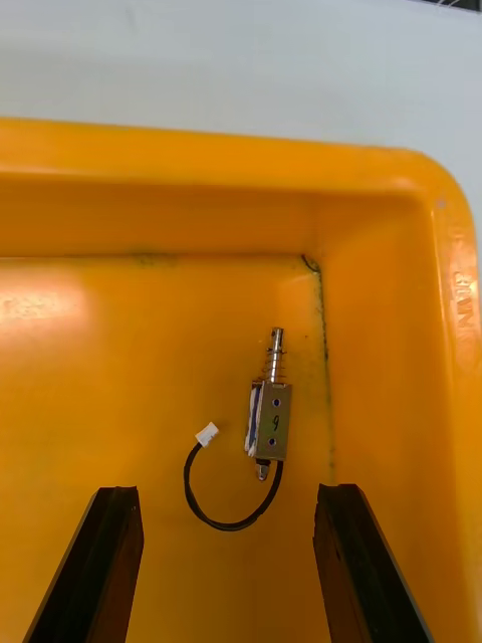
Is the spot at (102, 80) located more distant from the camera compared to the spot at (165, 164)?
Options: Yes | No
Yes
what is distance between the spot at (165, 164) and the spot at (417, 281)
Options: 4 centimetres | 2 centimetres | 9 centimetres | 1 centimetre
9 centimetres
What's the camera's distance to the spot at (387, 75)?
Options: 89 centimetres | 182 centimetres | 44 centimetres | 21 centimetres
21 centimetres
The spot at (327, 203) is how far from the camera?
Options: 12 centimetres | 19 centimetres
12 centimetres
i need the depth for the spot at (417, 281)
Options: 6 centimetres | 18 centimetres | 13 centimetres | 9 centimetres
13 centimetres
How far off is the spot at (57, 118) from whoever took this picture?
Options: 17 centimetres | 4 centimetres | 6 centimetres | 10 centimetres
17 centimetres
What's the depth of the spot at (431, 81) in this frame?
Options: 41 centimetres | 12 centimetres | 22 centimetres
22 centimetres
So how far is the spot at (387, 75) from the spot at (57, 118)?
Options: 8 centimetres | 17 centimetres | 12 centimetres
17 centimetres
